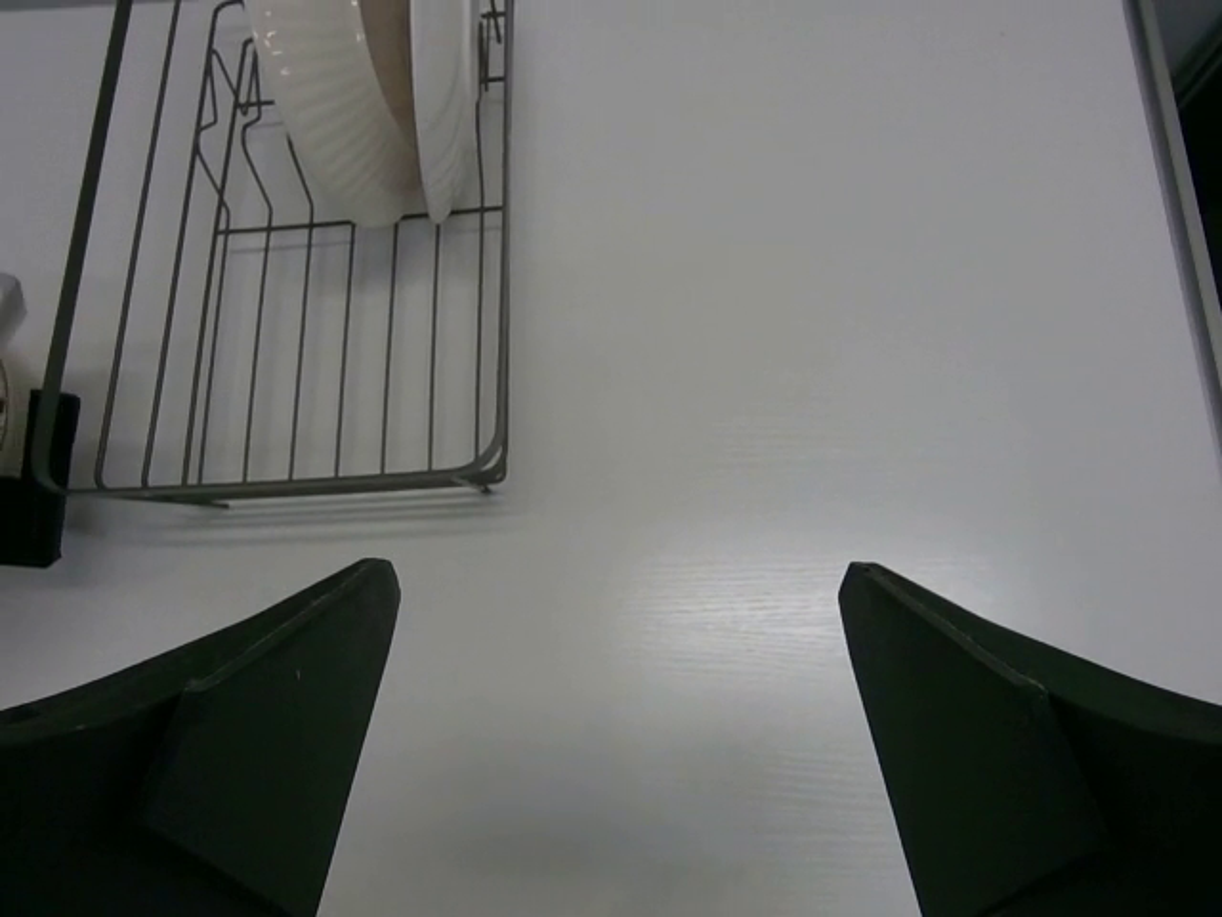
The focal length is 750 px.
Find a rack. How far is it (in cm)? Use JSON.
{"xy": [273, 348], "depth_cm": 50.8}
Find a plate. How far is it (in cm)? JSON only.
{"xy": [430, 71], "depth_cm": 37.0}
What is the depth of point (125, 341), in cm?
52.0
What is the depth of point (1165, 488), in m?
0.438
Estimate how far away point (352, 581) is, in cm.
12.8
